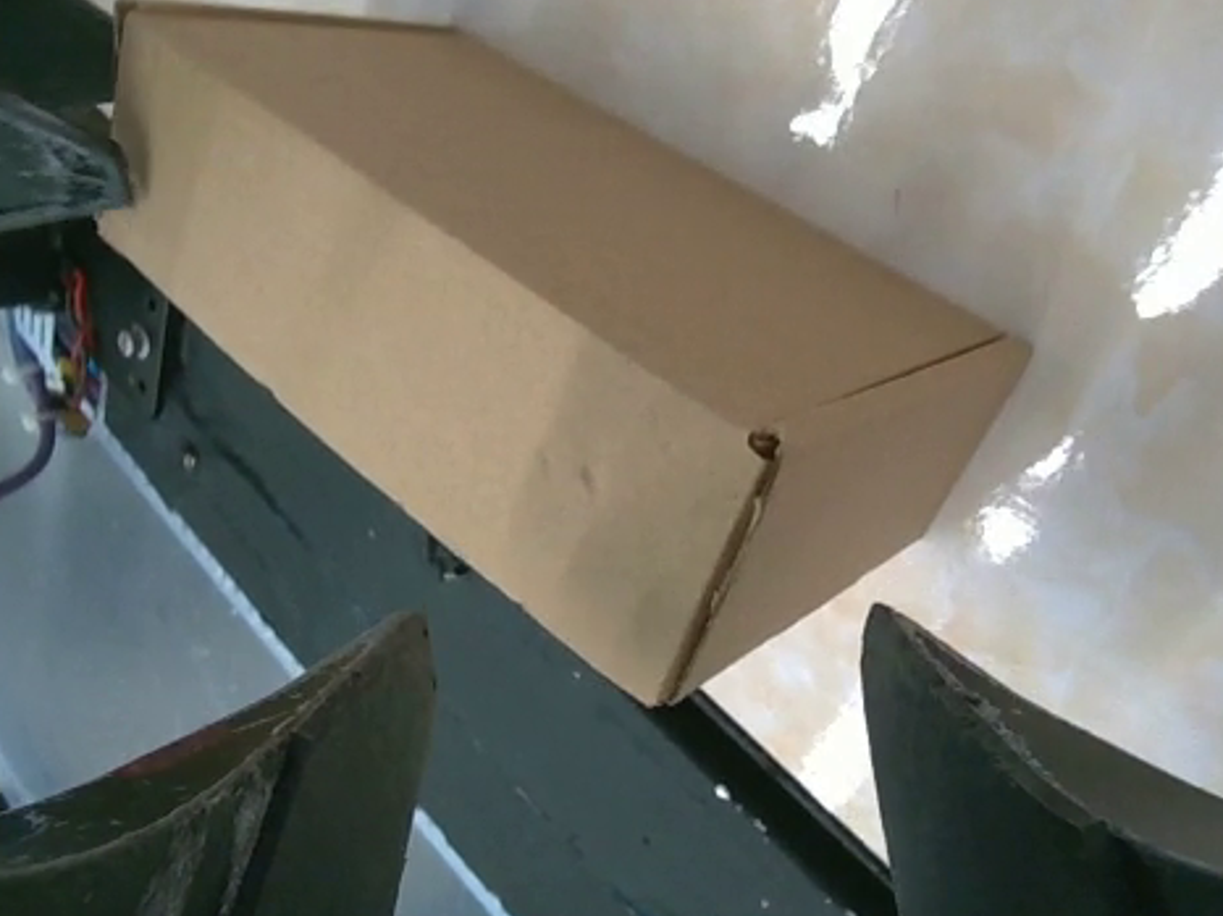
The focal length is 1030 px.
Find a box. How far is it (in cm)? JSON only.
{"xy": [641, 392], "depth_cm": 14.8}
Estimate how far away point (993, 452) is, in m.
0.215
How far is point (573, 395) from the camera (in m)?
0.157
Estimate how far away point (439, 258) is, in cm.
16.8
